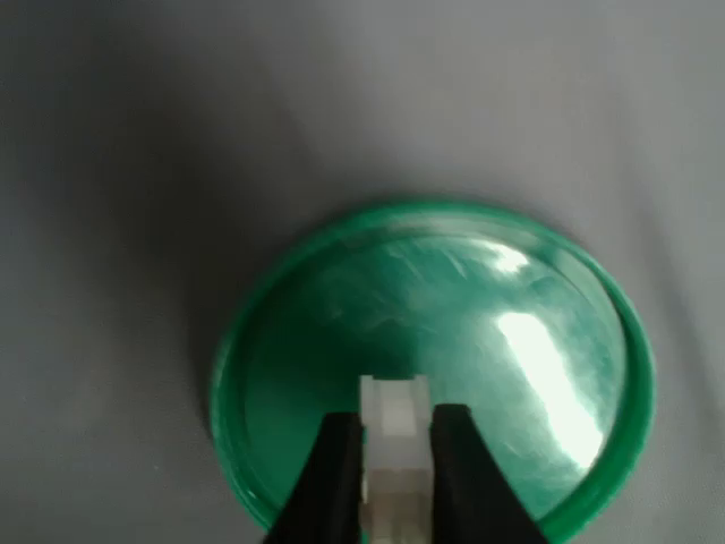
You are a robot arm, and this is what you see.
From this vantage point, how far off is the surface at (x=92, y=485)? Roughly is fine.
Estimated at 0.16 meters.

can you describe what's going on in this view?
a round green object that looks like a lid or shallow dish sits on a grey surface, with bright light reflecting off it. at the bottom edge, a pale piece sits between two dark gripper fingers, in front of the green object.

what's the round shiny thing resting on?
it's resting on a plain grey surface.

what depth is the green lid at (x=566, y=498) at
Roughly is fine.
It's roughly 0.15 meters from the lens.

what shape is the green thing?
it's round, with a raised rim around the edge.

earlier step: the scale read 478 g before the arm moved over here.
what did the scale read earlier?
the scale read 478 g.

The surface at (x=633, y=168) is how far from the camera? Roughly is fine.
It's 0.13 meters away.

